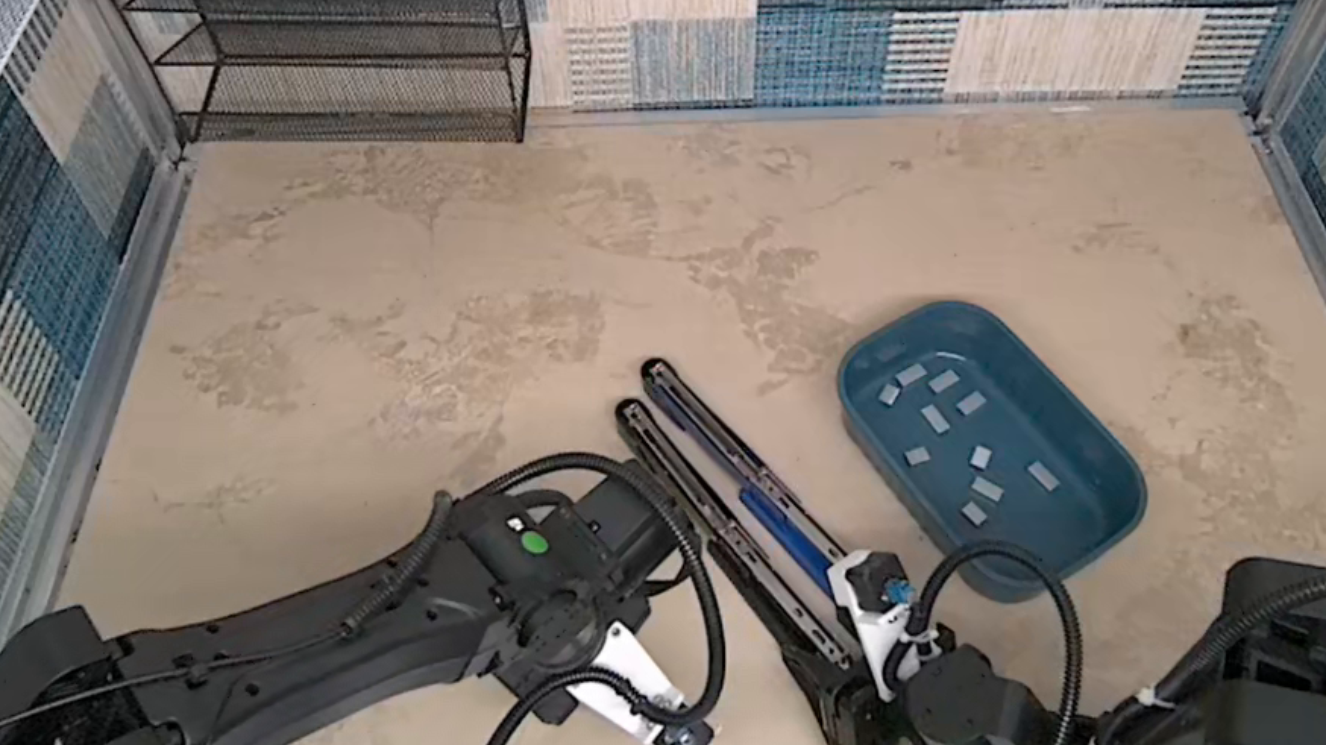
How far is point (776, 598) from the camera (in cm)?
87.8
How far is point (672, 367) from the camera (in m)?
1.005
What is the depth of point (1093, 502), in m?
0.939
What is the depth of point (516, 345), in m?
1.054
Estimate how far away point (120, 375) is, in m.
1.057
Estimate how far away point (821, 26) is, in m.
1.196
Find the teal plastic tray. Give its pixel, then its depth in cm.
(977, 428), 99.3 cm
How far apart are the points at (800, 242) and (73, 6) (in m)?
0.730
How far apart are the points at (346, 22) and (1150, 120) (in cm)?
85.8
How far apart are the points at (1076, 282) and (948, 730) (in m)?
0.551
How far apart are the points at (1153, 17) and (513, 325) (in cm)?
72.3
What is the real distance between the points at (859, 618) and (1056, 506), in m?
0.261
